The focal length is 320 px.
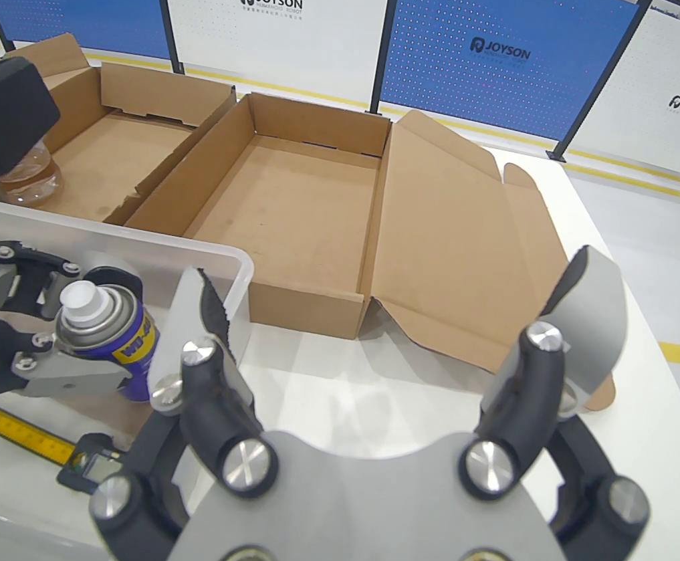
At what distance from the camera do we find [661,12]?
4.599 feet

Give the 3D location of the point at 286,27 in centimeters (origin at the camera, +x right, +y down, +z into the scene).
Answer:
(-36.2, -166.7, 196.3)

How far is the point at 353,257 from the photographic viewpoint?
36.3cm

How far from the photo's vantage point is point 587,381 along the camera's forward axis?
0.077 meters

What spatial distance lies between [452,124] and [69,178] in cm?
241.6

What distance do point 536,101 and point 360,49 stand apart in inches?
50.42

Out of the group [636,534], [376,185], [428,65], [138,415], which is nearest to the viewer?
[636,534]

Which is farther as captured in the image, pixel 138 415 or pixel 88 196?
pixel 88 196

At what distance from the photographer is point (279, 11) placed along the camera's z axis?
189.8 cm

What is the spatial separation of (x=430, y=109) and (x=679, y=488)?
96.62 inches

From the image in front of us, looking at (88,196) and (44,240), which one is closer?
(44,240)

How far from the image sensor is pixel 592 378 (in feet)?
0.252

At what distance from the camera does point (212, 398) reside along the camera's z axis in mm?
75

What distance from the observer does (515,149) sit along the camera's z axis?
2141mm

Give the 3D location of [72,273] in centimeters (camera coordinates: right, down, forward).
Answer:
(-16.5, -0.4, 20.7)

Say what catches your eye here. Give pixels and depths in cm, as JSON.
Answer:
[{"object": "white nozzle", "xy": [85, 301], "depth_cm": 17.8}, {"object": "open cardboard box", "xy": [296, 206], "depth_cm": 40.4}]

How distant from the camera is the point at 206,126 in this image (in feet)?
1.281

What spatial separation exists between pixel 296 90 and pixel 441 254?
2437mm
